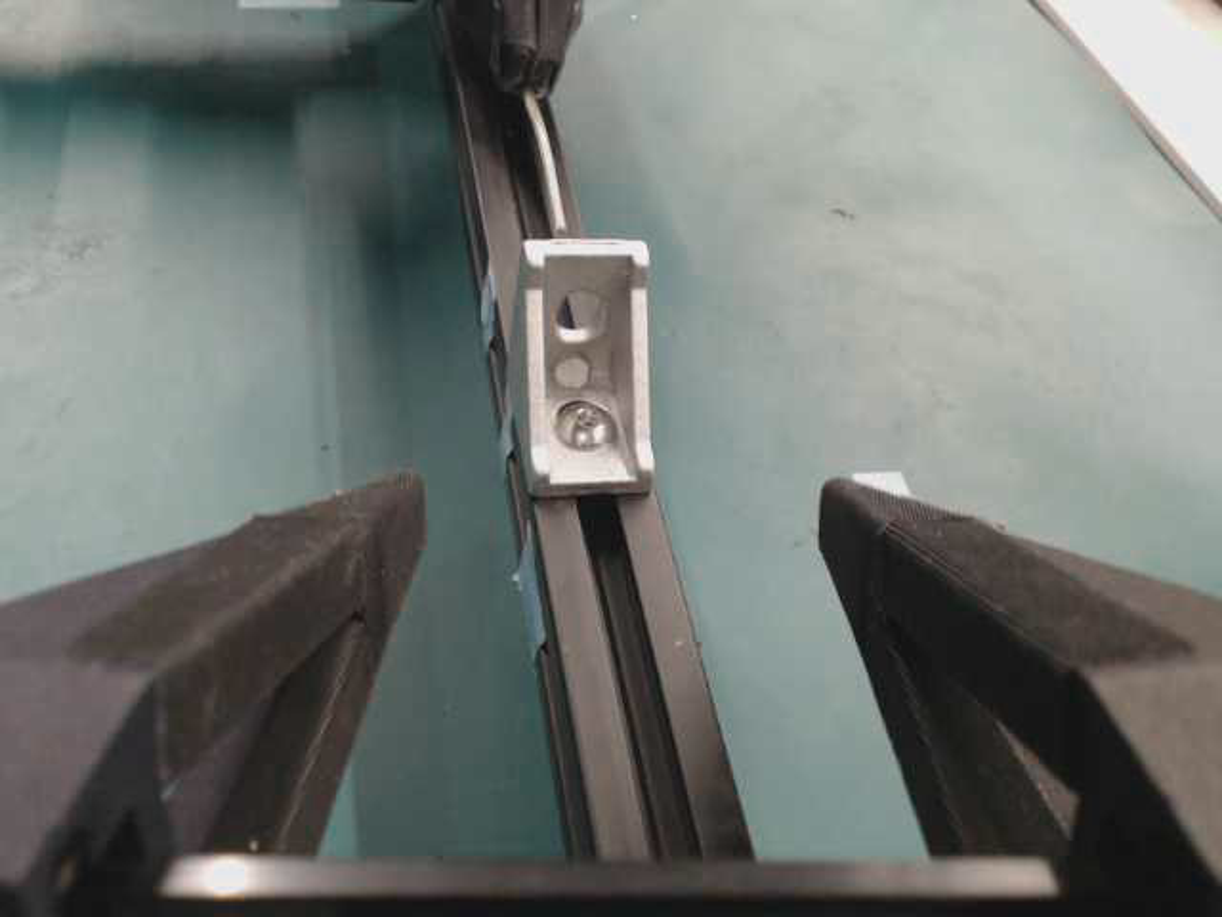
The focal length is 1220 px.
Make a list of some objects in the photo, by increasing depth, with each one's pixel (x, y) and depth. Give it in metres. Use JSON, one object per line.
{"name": "black aluminum extrusion rail", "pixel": [642, 765], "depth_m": 0.155}
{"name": "metal screw", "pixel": [583, 425], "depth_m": 0.188}
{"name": "silver metal corner bracket", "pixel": [579, 342], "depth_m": 0.193}

